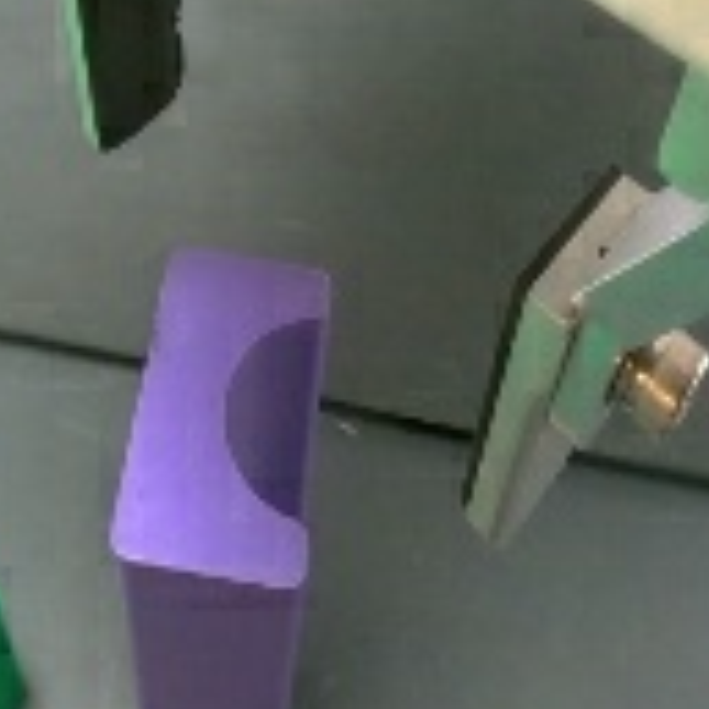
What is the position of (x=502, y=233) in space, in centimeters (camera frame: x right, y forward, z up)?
(5.6, 34.2, 3.4)

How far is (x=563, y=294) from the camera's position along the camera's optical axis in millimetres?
118

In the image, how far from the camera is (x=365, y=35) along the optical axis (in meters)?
0.333

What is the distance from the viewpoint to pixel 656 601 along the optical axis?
0.332 m

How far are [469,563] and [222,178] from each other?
14.7 cm

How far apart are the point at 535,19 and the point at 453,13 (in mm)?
30

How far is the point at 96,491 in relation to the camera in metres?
0.324

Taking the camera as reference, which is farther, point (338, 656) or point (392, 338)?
point (392, 338)

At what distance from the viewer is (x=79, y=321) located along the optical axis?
34.6 cm

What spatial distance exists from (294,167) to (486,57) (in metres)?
0.078

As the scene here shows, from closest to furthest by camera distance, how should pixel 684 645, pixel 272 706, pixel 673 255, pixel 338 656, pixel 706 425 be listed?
pixel 673 255 < pixel 272 706 < pixel 338 656 < pixel 684 645 < pixel 706 425

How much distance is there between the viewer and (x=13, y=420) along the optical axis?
335 millimetres

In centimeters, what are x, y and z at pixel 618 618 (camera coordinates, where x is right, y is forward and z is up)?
(9.7, 32.6, -7.4)

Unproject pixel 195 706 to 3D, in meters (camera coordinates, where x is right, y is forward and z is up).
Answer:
(-0.035, 0.182, -0.058)

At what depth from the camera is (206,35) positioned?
0.333 meters

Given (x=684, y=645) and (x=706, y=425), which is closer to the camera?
(x=684, y=645)

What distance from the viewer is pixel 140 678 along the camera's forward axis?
6.95 inches

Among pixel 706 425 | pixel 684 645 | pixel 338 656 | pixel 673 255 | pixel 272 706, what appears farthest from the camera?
pixel 706 425

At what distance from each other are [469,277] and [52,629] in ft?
0.613

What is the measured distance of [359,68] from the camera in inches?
13.16

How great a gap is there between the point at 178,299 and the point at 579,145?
0.675ft

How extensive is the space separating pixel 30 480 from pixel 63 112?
11.1 centimetres
